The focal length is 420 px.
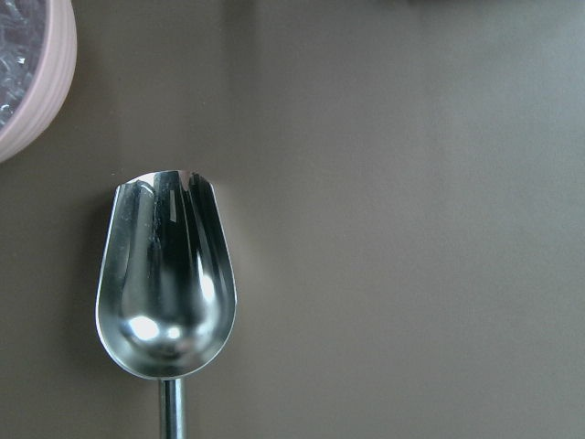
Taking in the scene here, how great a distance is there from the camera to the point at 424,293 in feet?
1.129

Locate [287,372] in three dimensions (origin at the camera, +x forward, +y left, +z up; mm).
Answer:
(344, 5, -126)

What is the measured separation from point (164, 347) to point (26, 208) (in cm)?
15.5

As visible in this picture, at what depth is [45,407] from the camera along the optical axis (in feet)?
1.115

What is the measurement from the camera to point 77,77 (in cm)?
32.6

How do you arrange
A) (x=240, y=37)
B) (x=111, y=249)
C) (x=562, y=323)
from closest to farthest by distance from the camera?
(x=111, y=249) < (x=240, y=37) < (x=562, y=323)

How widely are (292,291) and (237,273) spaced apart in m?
0.047

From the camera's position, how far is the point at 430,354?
0.347 m

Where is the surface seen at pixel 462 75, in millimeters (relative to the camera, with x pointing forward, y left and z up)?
(335, -133, 113)

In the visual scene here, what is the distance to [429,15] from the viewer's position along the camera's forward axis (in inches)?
13.05

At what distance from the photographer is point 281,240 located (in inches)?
13.30

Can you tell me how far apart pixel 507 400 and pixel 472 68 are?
274mm

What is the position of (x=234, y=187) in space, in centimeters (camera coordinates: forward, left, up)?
(33.4, 4.7, 2.4)

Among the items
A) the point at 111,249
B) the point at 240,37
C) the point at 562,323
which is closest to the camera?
the point at 111,249

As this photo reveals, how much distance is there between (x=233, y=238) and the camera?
0.337 meters

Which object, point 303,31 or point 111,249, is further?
point 303,31

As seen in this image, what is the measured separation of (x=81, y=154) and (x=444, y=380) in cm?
34.4

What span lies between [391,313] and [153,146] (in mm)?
232

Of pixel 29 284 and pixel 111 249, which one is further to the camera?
pixel 29 284

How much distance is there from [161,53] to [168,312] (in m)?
0.197

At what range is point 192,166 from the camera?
0.332m

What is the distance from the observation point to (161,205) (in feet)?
1.035
